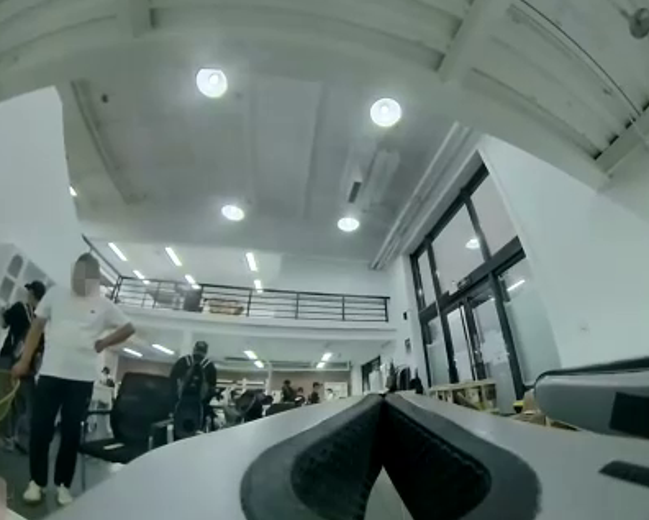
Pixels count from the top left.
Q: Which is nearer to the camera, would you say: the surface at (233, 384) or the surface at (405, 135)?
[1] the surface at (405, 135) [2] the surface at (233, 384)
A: 1
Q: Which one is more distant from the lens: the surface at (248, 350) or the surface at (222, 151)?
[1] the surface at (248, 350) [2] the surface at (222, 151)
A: 1
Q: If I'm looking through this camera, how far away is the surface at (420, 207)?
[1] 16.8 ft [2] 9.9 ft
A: 1
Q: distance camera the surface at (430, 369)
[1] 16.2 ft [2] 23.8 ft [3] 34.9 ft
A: 1
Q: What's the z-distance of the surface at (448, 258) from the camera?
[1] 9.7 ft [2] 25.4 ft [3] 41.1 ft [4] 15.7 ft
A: 4
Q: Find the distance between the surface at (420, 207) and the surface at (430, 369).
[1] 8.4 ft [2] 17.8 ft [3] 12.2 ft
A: 3
